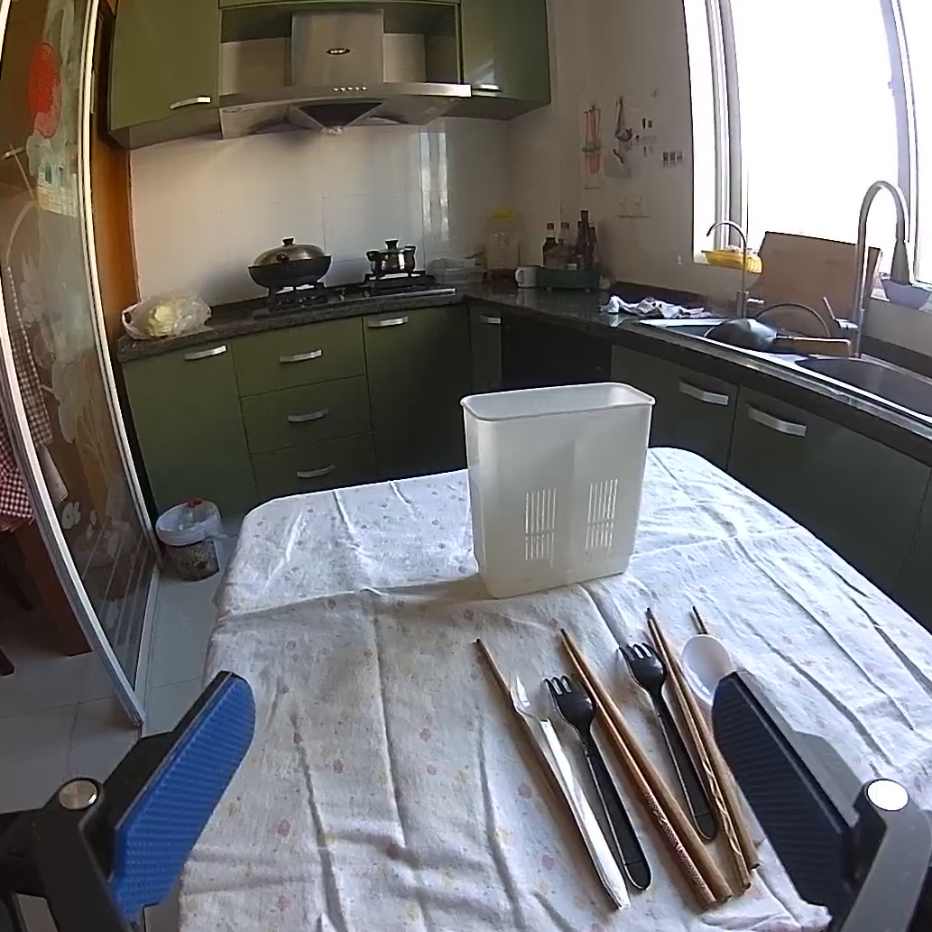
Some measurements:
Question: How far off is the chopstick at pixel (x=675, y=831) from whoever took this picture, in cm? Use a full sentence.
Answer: The distance between the camera and the chopstick at pixel (x=675, y=831) comes out to 26.3cm.

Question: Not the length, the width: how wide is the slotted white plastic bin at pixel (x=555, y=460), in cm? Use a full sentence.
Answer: Width-wise, the slotted white plastic bin at pixel (x=555, y=460) comes in at 14.1cm.

